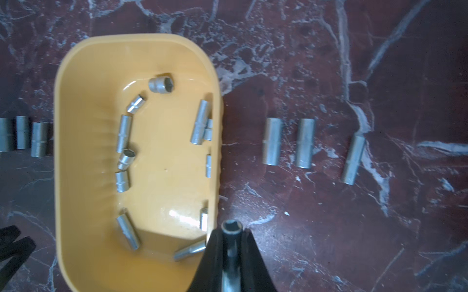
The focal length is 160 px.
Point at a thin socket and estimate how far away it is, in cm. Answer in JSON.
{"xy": [272, 138], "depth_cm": 17.2}
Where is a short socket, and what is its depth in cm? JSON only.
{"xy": [127, 155], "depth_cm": 20.6}
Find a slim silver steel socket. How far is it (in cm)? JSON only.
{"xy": [304, 149], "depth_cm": 17.0}
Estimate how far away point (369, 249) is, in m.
0.18
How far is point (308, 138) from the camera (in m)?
0.17
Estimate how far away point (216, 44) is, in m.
0.19
